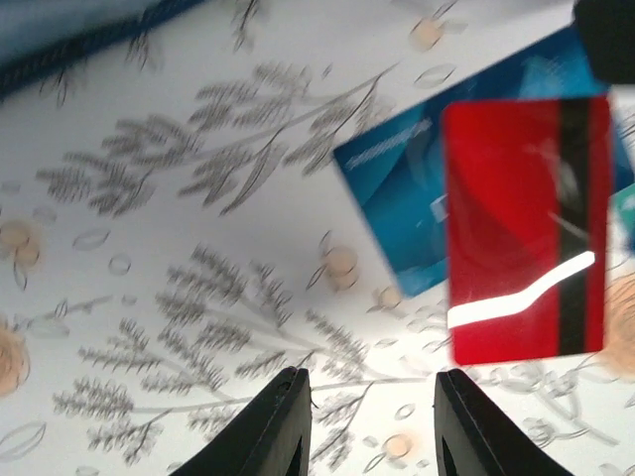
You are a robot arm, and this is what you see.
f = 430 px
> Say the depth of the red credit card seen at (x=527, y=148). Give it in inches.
Approximately 5.3 in
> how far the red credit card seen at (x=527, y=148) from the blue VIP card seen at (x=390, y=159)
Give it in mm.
Approximately 43 mm
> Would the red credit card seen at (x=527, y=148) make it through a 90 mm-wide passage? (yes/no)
Yes
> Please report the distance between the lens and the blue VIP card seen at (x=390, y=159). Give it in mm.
Approximately 132 mm
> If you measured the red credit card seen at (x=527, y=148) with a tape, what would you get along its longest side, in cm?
Approximately 8.5 cm
